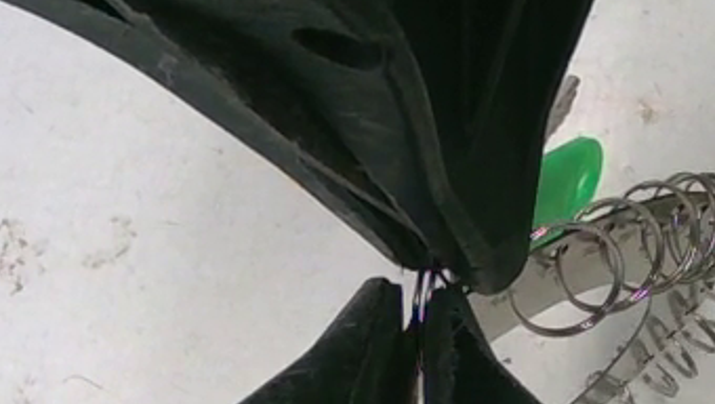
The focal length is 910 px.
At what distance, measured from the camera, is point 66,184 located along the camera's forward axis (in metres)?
0.403

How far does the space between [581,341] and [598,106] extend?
9.2 cm

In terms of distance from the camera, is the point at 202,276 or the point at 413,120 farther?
the point at 202,276

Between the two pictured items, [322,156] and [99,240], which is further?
[99,240]

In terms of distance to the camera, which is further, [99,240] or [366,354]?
[99,240]

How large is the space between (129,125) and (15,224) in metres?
0.063

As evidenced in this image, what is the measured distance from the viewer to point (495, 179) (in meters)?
0.123

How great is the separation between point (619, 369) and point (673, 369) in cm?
1.7

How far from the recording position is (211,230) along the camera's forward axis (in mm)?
368

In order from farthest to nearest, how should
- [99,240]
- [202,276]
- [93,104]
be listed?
[93,104], [99,240], [202,276]

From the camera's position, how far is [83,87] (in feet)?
1.400

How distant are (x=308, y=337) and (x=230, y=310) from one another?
0.034 meters

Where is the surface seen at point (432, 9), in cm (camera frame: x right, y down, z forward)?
(0.8, -2.1, 9.8)

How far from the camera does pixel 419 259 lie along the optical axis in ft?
0.471

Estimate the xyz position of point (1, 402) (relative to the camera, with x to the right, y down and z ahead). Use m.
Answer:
(-0.136, 0.077, 0.363)

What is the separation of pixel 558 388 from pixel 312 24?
24.0 cm

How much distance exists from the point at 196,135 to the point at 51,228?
7.2cm

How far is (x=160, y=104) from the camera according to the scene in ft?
1.336

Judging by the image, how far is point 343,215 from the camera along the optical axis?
0.139 m

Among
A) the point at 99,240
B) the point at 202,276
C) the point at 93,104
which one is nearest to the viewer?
the point at 202,276

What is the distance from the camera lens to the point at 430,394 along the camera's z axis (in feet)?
0.317

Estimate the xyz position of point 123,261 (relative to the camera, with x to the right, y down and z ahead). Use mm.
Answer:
(-93, 24, 375)

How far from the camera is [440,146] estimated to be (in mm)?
105
